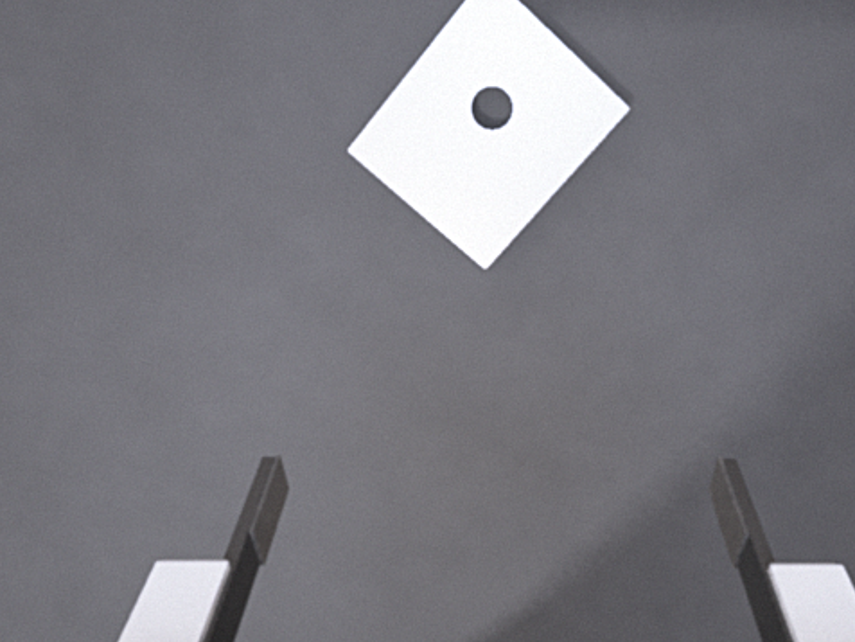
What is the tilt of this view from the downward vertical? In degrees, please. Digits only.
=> 19
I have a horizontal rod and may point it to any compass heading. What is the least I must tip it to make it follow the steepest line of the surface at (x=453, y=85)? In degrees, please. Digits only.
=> 0
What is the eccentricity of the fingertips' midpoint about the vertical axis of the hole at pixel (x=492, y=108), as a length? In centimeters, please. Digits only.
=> 7.9
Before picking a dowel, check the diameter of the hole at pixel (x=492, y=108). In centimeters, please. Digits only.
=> 2.0
